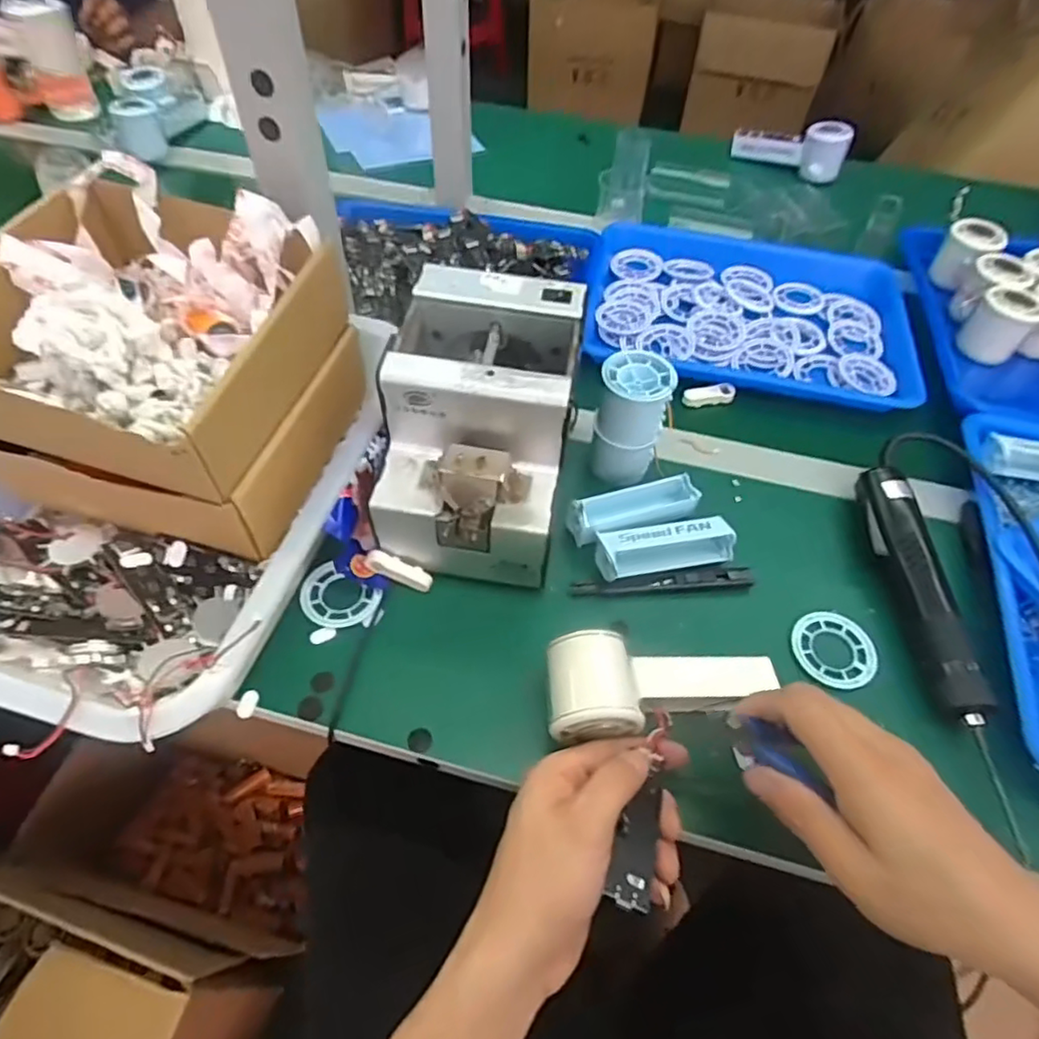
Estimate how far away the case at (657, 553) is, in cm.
48.8
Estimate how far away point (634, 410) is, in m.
0.491
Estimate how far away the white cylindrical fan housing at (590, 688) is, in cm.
41.2
